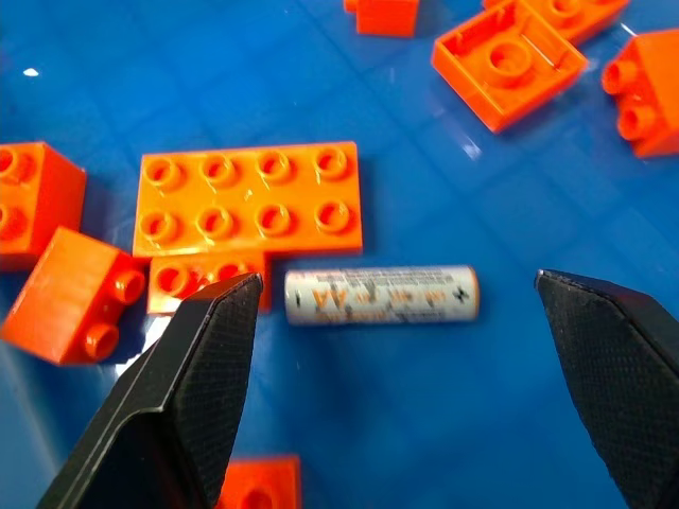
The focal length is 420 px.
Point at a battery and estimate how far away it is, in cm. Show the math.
Position in the image: (382, 293)
Endpoints: (284, 298), (478, 293)
Apparent size = sqrt((478 - 284)^2 + (298 - 293)^2) = 194 px
Real size: about 5.0 cm
Depth = focal length * real size / apparent size = 420 * 5.0 / 194 = 10.8 cm
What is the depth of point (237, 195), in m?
0.117
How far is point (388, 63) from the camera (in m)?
0.146
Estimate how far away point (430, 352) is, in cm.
11.2
